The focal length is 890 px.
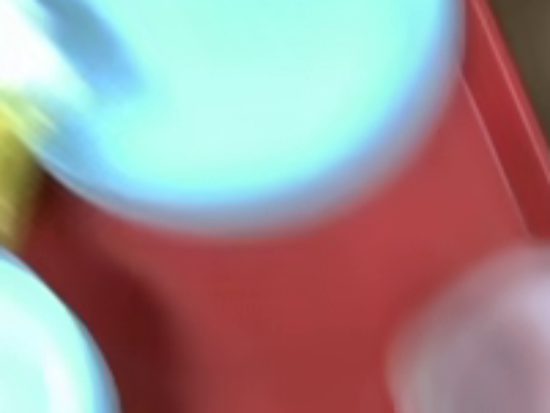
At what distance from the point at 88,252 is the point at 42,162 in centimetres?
3.8

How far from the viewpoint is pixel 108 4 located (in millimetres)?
335

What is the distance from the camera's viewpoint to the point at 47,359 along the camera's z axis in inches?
11.74

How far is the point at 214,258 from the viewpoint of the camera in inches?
12.99

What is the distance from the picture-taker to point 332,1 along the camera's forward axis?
34.4 centimetres

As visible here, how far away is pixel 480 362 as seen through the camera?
25.1 cm

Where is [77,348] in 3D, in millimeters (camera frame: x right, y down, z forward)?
(-63, 46, 288)

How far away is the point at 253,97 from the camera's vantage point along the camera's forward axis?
33.6cm

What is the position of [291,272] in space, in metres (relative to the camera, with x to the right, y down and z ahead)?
(0.006, 0.024, 0.332)

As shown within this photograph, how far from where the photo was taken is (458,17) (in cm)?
34.6

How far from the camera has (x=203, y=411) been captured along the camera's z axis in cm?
32.2

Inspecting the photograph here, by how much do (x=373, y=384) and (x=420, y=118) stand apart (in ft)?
0.34

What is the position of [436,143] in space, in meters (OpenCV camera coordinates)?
(0.063, -0.025, 0.345)

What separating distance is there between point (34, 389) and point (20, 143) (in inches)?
3.29

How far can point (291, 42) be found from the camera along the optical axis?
1.117ft
